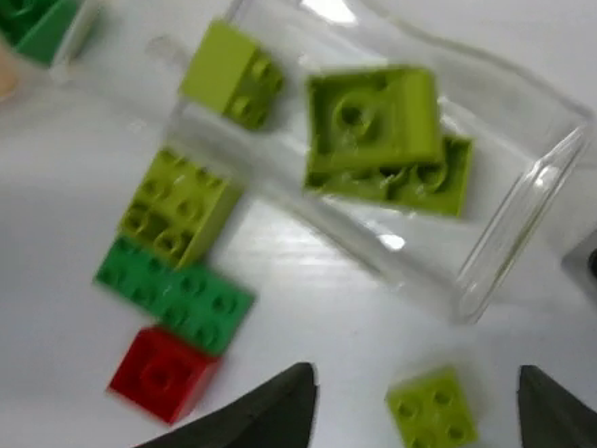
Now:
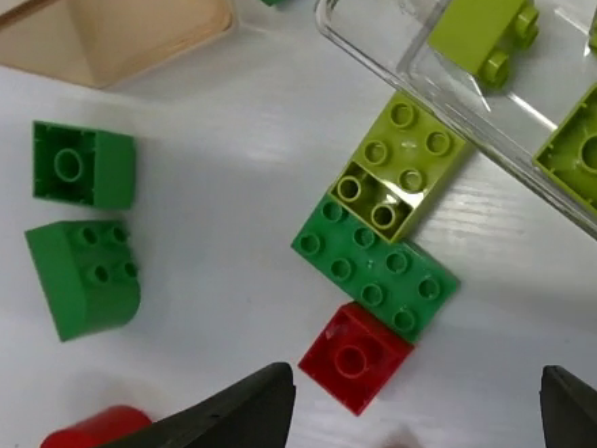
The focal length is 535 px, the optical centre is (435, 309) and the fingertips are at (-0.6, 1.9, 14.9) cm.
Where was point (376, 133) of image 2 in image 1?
[152, 173]
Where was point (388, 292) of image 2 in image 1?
[186, 312]
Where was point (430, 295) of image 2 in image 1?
[226, 310]
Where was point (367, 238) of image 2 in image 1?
[160, 265]
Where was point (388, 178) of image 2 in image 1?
[168, 210]
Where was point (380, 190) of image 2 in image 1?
[163, 221]
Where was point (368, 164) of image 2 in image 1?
[149, 200]
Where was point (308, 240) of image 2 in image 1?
[109, 273]
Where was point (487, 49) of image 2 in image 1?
[227, 94]
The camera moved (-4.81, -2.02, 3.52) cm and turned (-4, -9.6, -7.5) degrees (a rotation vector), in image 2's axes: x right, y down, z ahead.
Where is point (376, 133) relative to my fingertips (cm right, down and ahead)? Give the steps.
Match in image 1: (152, 173)
Lens distortion: small
Without the rotation = (152, 173) rotated by (4, 9.6, 7.5) degrees = (274, 114)
Parallax in x = 274 - 376 = -102 px
Pixels from centre = 274 - 435 = -161 px
Depth = (focal length * move right - pixels from centre * move ahead) / parallax = (535 * (-4.81) - (-161) * 3.52) / (-102) = (-2573.35 - (-566.72)) / (-102) = -2006.63 / (-102) = 19.7 cm
Right of the camera = (x - centre x) * depth / focal length = (376 - 435) * 19.7 / 535 = -2.2 cm
Down from the camera = (y - centre y) * depth / focal length = (133 - 309) * 19.7 / 535 = -6.5 cm
From the fingertips = (right, down, depth) - fingertips = (-2.2, -6.5, 19.7) - (-0.6, 1.9, 14.9) = (-1.6, -8.4, 4.8) cm
Would the fingertips close on that exact spot? no
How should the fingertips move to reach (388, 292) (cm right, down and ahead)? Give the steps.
Match in image 1: (186, 312)
Lens distortion: small
Without the rotation = (186, 312) rotated by (4, 9.6, 7.5) degrees = (291, 250)
Parallax in x = 291 - 388 = -97 px
Pixels from centre = 291 - 435 = -144 px
Depth = (focal length * move right - pixels from centre * move ahead) / parallax = (535 * (-4.81) - (-144) * 3.52) / (-97) = (-2573.35 - (-506.88)) / (-97) = -2066.47 / (-97) = 21.3 cm
Right of the camera = (x - centre x) * depth / focal length = (388 - 435) * 21.3 / 535 = -1.9 cm
Down from the camera = (y - centre y) * depth / focal length = (292 - 309) * 21.3 / 535 = -0.7 cm
From the fingertips = (right, down, depth) - fingertips = (-1.9, -0.7, 21.3) - (-0.6, 1.9, 14.9) = (-1.3, -2.6, 6.4) cm
Would the fingertips close on that exact spot? no
